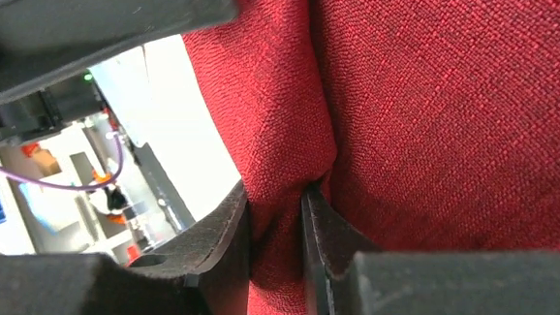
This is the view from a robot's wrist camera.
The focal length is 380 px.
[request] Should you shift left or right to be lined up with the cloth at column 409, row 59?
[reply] Right.
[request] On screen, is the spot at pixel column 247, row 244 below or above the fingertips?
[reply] Below.
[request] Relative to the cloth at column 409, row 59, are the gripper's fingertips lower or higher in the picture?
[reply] Lower.
